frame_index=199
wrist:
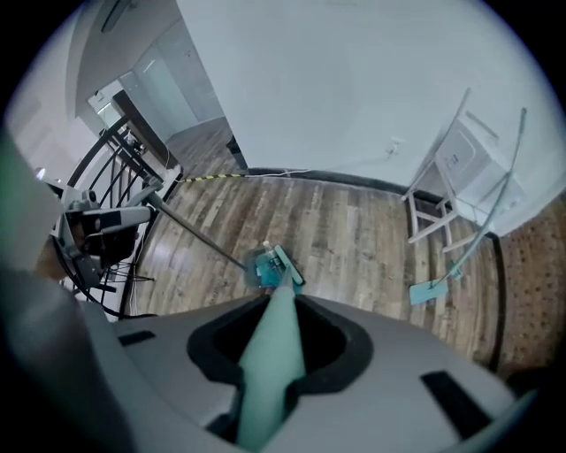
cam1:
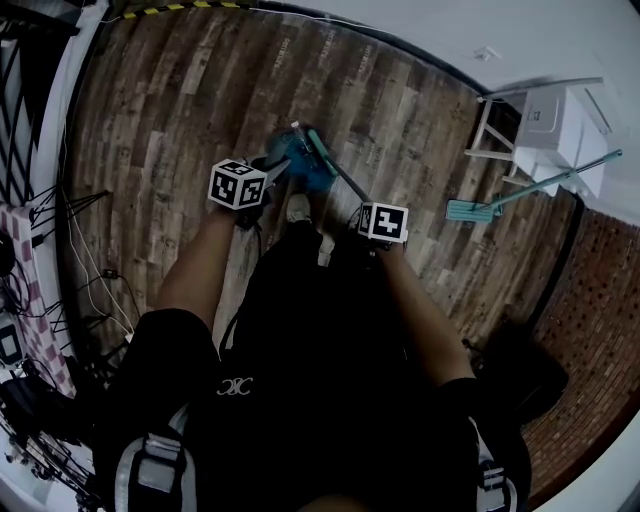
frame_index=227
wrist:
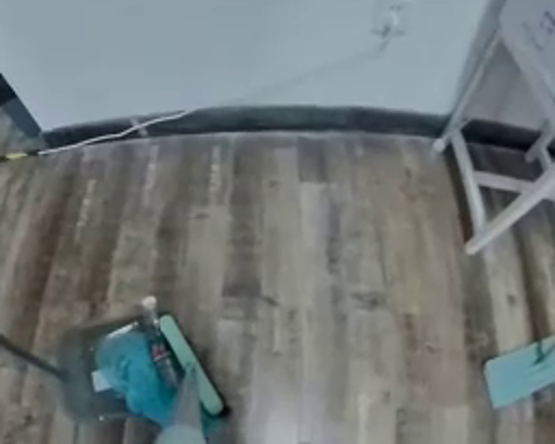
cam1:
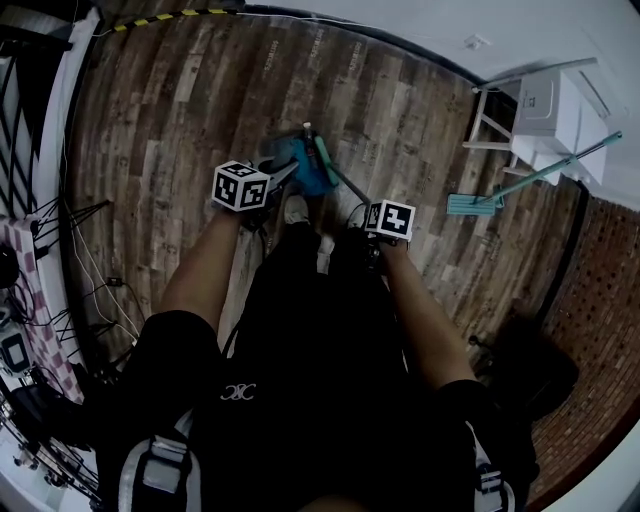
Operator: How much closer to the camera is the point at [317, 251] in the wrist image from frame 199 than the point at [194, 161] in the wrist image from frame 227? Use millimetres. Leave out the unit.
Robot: 200
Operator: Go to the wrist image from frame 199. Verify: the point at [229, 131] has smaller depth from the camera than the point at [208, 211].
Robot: no
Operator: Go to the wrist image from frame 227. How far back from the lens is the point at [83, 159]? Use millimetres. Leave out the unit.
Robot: 984
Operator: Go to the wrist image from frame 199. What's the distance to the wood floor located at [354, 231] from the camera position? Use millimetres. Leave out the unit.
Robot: 794
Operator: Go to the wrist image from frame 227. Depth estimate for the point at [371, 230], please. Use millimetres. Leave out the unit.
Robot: 891
